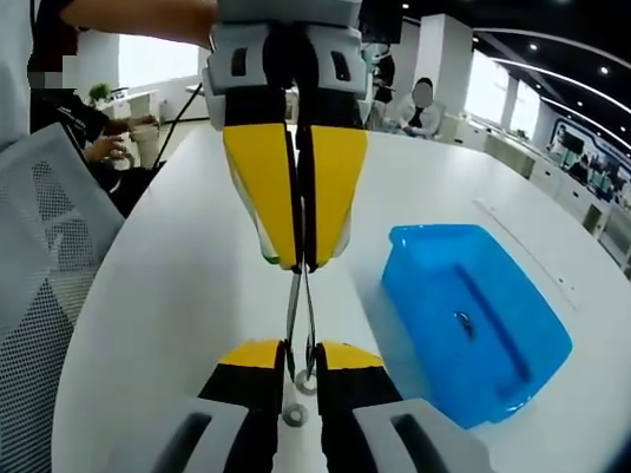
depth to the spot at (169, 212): 27.3 centimetres
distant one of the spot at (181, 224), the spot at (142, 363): the spot at (181, 224)
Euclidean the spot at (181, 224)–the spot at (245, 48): 22.1 centimetres
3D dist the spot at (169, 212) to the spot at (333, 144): 26.5 centimetres
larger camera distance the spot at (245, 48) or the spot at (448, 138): the spot at (448, 138)
